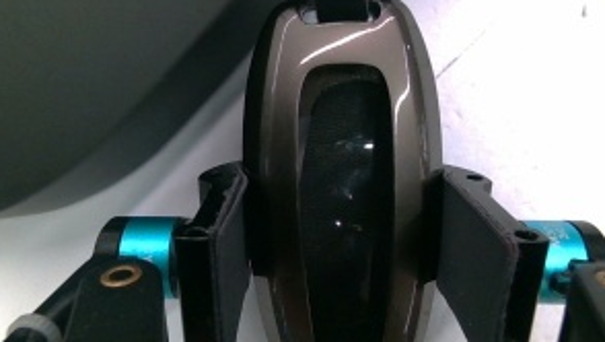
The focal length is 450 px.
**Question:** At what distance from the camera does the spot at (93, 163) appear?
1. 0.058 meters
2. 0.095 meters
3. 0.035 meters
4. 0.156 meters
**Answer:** 2

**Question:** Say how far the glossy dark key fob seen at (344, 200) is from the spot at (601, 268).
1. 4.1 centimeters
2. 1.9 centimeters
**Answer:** 1

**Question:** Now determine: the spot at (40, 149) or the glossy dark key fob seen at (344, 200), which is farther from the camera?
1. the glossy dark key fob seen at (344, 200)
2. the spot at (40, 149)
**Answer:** 2

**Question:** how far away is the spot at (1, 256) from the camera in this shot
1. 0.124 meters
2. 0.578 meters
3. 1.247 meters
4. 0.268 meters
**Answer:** 1

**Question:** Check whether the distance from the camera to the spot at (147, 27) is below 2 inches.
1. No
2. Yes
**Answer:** 1

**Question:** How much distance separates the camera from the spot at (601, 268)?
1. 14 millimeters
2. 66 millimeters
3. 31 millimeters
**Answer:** 2

